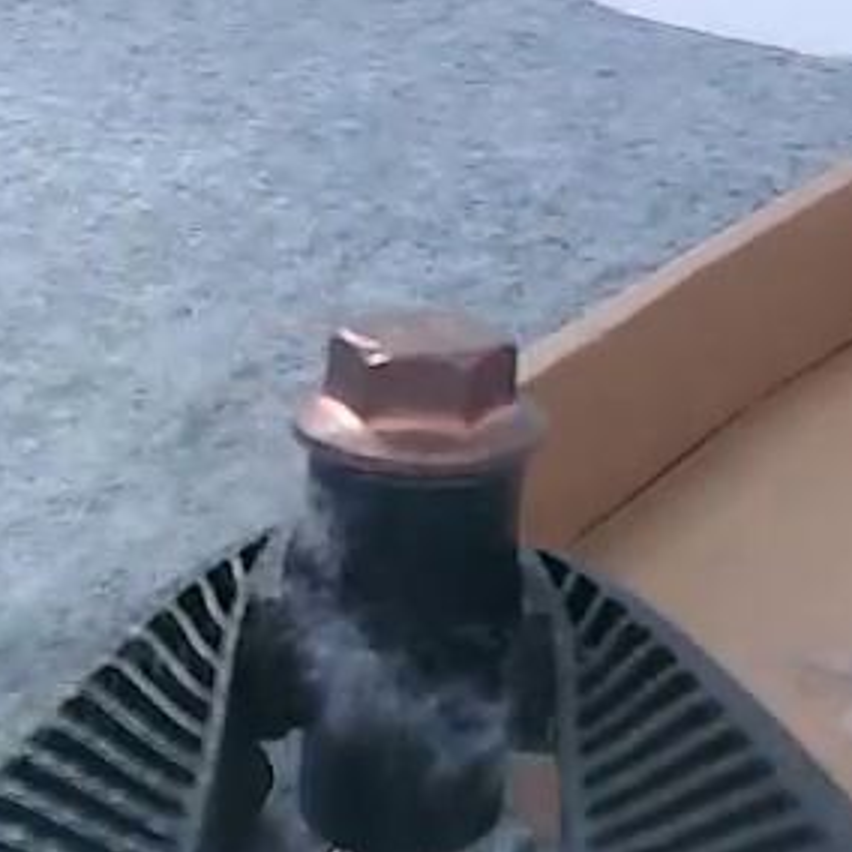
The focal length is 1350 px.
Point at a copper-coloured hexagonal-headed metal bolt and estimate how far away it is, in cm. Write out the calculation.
Pixel: (421, 397)
Endpoints: (319, 393), (520, 393)
Size in the image = 520 − 319 = 201 px
True size ≈ 1.6 cm
Distance from the camera = focal length × true size ÷ size in the image = 1350 × 1.6 ÷ 201 = 10.7 cm
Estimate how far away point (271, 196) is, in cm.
34.7
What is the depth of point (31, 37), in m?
0.440
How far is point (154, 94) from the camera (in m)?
0.402
